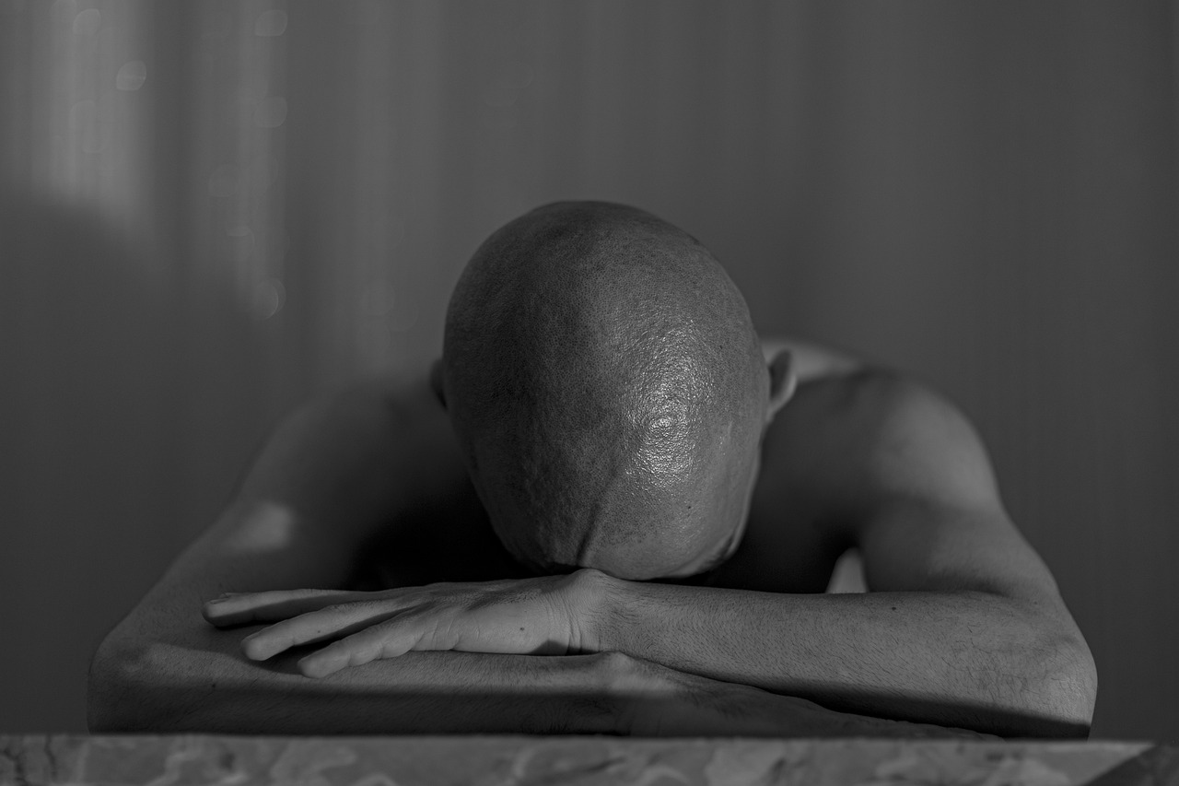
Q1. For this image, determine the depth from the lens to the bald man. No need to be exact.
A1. Maybe 794 millimetres.

